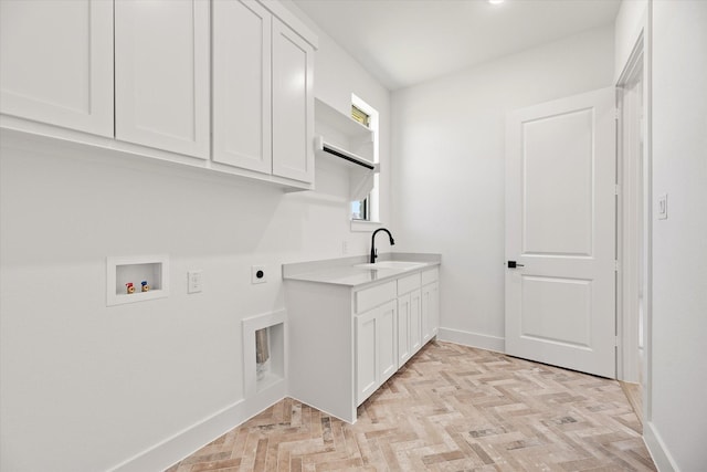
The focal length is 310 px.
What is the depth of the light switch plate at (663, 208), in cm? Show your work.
Edge pixels: (662, 194), (662, 220)
Actual size ~ 12.5 cm
Size in the image = 220 - 194 = 26 px
Distance from the camera = focal length * actual size / size in the image = 310 * 12.5 / 26 = 149.0 cm
